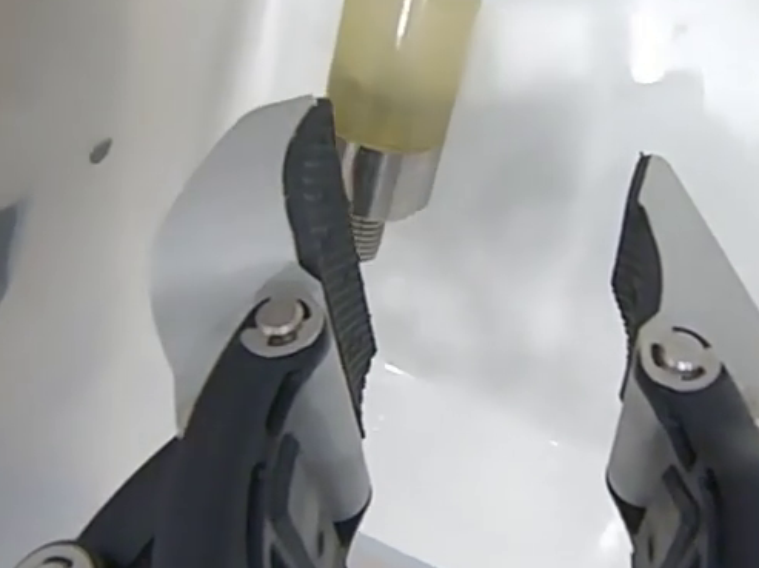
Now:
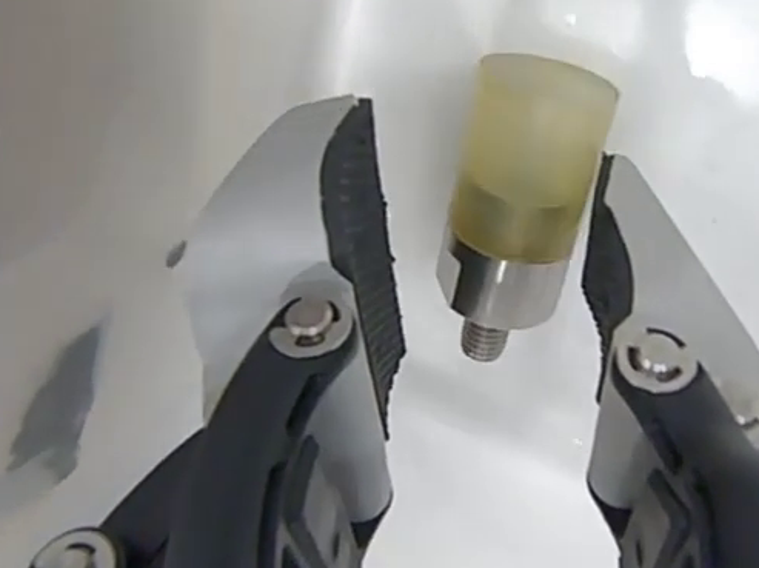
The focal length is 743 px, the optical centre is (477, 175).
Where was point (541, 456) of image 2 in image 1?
[454, 384]
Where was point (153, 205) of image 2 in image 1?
[77, 94]
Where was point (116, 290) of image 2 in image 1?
[35, 174]
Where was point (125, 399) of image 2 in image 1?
[38, 299]
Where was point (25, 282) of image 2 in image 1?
out of view
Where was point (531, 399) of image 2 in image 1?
[449, 327]
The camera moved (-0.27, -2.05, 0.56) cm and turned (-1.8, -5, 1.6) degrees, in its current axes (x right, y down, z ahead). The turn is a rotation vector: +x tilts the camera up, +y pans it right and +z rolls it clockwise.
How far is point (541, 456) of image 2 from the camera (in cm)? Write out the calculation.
In image 1: (454, 384)
Lens distortion: small
Without the rotation = (454, 384) rotated by (1.8, 5, -1.6) degrees = (524, 359)
Disparity in y = 359 − 456 = -97 px
Pixels from centre = 359 − 175 = 184 px
Depth = (focal length × move down − pixels from centre × move ahead) ÷ disparity = (743 × (-2.05) − 184 × 0.56) ÷ (-97) = (-1523.15 − 103.04) ÷ (-97) = -1626.19 ÷ (-97) = 16.8 cm
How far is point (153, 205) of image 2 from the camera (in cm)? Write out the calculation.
In image 1: (77, 94)
Lens distortion: small
Without the rotation = (77, 94) rotated by (1.8, 5, -1.6) degrees = (154, 84)
Disparity in y = 84 − 205 = -121 px
Pixels from centre = 84 − 175 = -91 px
Depth = (focal length × move down − pixels from centre × move ahead) ÷ disparity = (743 × (-2.05) − (-91) × 0.56) ÷ (-121) = (-1523.15 − (-50.96)) ÷ (-121) = -1472.19 ÷ (-121) = 12.2 cm
